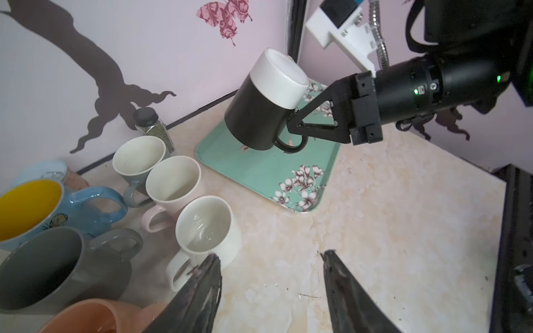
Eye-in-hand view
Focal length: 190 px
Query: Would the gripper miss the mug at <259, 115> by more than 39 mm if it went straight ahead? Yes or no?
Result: no
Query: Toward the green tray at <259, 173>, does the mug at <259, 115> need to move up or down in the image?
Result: down
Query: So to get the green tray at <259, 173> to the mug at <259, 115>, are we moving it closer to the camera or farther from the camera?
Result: closer
